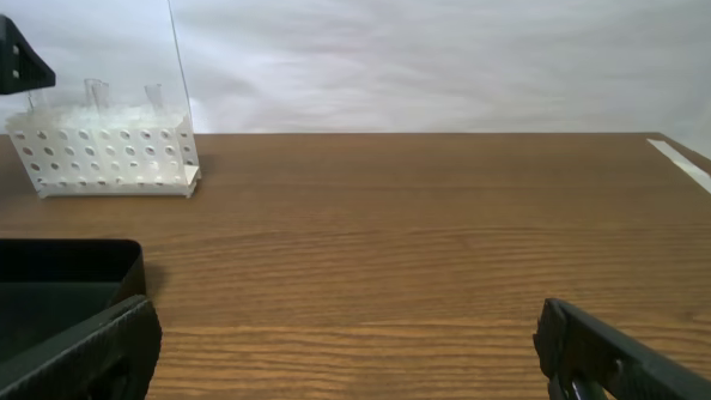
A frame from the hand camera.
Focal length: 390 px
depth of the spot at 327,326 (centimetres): 30.8
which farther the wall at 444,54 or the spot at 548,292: wall at 444,54
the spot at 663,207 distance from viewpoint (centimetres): 47.6
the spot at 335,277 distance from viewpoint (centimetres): 35.6
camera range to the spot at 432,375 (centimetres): 27.6
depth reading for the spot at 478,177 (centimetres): 52.2
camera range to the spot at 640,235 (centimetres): 42.7
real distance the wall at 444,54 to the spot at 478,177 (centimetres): 19.8
